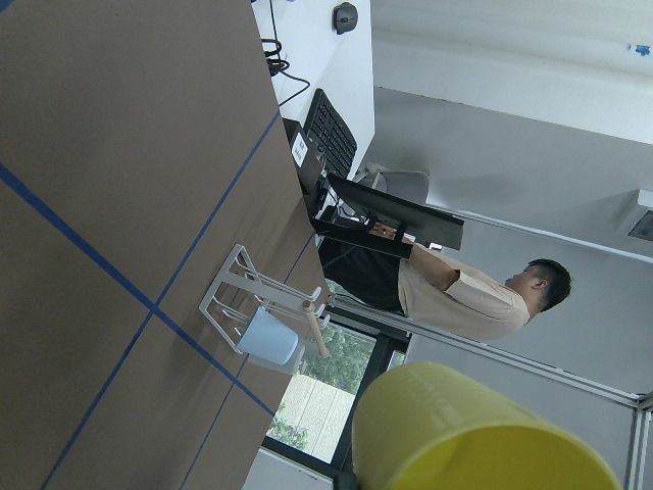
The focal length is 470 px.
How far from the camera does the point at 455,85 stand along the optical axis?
2334 millimetres

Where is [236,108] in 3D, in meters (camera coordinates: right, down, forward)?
(-0.134, -0.206, 0.702)

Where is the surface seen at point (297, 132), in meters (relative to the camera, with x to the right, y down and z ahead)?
(-0.063, -0.246, 1.010)

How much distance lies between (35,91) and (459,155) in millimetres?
2427

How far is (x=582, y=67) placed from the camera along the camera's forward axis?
2254mm

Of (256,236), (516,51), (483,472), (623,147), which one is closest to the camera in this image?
(483,472)

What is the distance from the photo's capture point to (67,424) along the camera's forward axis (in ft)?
1.846

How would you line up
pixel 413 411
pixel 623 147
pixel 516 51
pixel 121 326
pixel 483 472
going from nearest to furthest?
pixel 413 411 → pixel 483 472 → pixel 121 326 → pixel 623 147 → pixel 516 51

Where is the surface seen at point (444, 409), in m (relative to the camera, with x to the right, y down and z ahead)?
(0.042, 0.058, 0.171)

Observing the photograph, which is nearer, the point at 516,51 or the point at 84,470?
the point at 84,470

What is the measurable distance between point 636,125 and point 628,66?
11.70 inches

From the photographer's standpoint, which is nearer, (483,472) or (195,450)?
(483,472)

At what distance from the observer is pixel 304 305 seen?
74.3 cm

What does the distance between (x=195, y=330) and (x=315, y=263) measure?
54.1 cm

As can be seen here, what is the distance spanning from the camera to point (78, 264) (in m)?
0.507

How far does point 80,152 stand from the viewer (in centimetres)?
46.7

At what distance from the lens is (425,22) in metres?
2.445

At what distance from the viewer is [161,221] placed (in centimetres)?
61.7

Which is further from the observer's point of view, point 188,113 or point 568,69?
point 568,69

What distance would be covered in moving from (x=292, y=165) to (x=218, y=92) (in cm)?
31.3

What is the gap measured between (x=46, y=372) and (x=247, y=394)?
25.00 inches

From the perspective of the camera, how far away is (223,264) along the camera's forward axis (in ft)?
2.642

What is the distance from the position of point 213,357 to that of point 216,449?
27.0 centimetres
